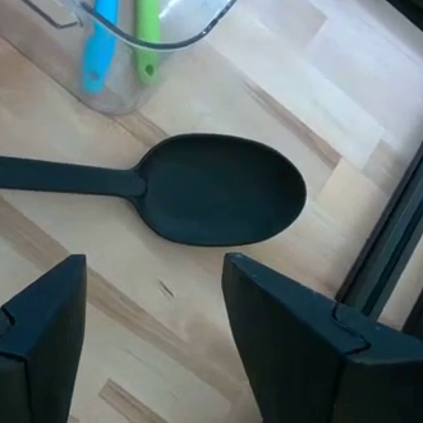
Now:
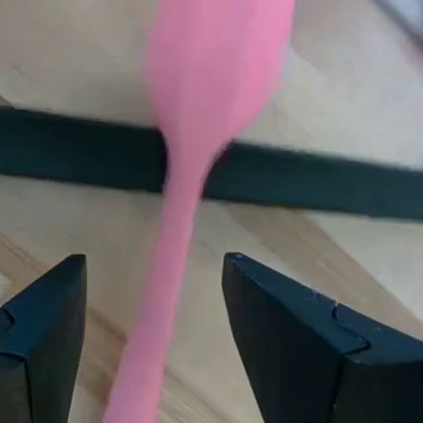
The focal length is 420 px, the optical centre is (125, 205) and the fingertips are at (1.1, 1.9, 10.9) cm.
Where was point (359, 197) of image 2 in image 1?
[20, 179]
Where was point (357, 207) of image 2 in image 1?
[18, 185]
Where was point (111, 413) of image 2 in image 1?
out of view
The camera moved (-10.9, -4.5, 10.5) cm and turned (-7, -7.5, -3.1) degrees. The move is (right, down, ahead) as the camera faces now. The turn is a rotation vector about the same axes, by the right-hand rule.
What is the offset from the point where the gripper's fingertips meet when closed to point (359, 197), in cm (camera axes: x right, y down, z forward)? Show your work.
Match in image 1: (20, 179)
Lens distortion: small
Without the rotation = (20, 179) rotated by (7, 7.5, 3.1) degrees = (79, 124)
Shift in x = 79 - 359 = -280 px
Pixels from centre = 79 - 125 = -46 px
Depth = (focal length × move right - pixels from centre × move ahead) / shift = (420 × (-10.9) - (-46) × 10.5) / (-280) = (-4578 - (-483)) / (-280) = -4095 / (-280) = 14.6 cm
Right of the camera = (x - centre x) × depth / focal length = (359 - 125) × 14.6 / 420 = 8.1 cm
Down from the camera = (y - centre y) × depth / focal length = (197 - 205) × 14.6 / 420 = -0.3 cm
From the fingertips = (right, down, depth) - fingertips = (8.1, -0.3, 14.6) - (1.1, 1.9, 10.9) = (7.0, -2.2, 3.7) cm
Between the fingers? no
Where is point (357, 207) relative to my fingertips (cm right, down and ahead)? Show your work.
Match in image 1: (18, 185)
Lens distortion: small
Without the rotation = (18, 185) rotated by (7, 7.5, 3.1) degrees = (77, 130)
Shift in x = 77 - 357 = -280 px
Pixels from centre = 77 - 125 = -48 px
Depth = (focal length × move right - pixels from centre × move ahead) / shift = (420 × (-10.9) - (-48) × 10.5) / (-280) = (-4578 - (-504)) / (-280) = -4074 / (-280) = 14.6 cm
Right of the camera = (x - centre x) × depth / focal length = (357 - 125) × 14.6 / 420 = 8.1 cm
Down from the camera = (y - centre y) × depth / focal length = (207 - 205) × 14.6 / 420 = 0.1 cm
From the fingertips = (right, down, depth) - fingertips = (8.1, 0.1, 14.6) - (1.1, 1.9, 10.9) = (7.0, -1.8, 3.7) cm
Between the fingers? no
